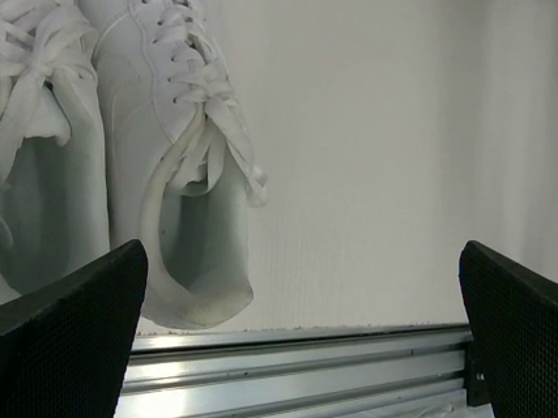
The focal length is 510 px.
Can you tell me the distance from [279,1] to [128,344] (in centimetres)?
33.5

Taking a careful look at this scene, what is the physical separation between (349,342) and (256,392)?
0.10m

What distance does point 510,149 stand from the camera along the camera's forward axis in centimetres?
59.9

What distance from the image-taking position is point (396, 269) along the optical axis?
1.587ft

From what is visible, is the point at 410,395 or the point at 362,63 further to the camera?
the point at 410,395

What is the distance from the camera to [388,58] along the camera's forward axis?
47.6 centimetres

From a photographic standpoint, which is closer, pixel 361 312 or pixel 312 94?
pixel 312 94

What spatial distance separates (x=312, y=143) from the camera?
0.42 m

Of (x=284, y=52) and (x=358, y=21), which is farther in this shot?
(x=358, y=21)

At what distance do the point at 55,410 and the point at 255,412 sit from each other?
0.32 metres

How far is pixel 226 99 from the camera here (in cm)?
25.7

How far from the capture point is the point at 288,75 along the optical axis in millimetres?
410

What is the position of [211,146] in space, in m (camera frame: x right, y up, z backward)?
(-0.034, 0.032, -0.265)

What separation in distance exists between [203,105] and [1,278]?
0.376 ft

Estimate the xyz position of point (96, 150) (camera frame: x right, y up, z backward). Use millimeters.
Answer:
(-83, 27, -237)

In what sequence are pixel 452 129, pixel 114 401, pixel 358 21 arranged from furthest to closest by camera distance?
1. pixel 452 129
2. pixel 358 21
3. pixel 114 401

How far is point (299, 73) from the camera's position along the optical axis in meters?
0.42

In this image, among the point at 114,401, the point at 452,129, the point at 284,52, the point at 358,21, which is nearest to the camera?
the point at 114,401

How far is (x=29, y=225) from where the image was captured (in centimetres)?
27.9

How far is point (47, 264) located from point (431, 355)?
389 mm

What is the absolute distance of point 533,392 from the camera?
0.10 meters

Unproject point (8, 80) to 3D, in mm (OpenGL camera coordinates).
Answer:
(-104, 50, -203)

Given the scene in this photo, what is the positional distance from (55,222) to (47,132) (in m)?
0.06
